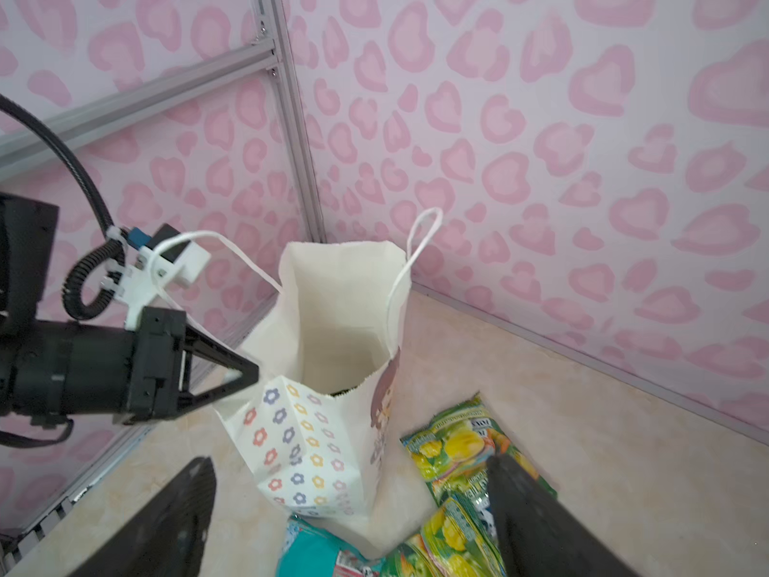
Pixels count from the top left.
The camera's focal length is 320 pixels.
Relative to the Spring Tea packet at (452, 447), is a leftward gripper move in the camera view a move toward or away from it? away from
Which way should the gripper move sideways to bump into the Spring Tea packet at (452, 447), right or left, from the camera's view? right
